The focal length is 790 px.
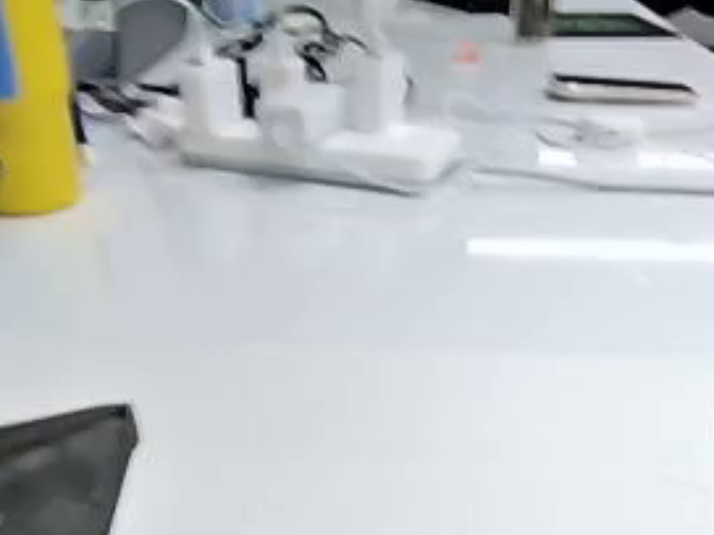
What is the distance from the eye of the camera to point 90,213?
0.600 m

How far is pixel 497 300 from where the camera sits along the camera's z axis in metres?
0.467

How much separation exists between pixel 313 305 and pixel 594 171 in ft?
1.098

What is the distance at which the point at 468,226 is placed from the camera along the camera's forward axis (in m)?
0.578

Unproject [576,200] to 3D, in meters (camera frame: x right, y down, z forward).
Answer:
(0.171, -0.051, 0.626)

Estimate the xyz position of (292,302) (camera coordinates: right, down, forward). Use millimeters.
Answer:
(-37, 21, 464)

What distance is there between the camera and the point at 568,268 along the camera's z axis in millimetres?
508

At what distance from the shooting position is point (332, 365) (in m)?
0.395

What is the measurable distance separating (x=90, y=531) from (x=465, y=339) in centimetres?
34.8

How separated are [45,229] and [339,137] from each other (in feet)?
0.760

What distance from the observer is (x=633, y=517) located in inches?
11.23

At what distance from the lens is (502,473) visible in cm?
31.3

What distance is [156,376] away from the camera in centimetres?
38.8

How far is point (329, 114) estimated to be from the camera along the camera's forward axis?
2.171 feet

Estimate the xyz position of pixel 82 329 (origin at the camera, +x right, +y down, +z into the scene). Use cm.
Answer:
(-14.6, 3.4, 43.3)
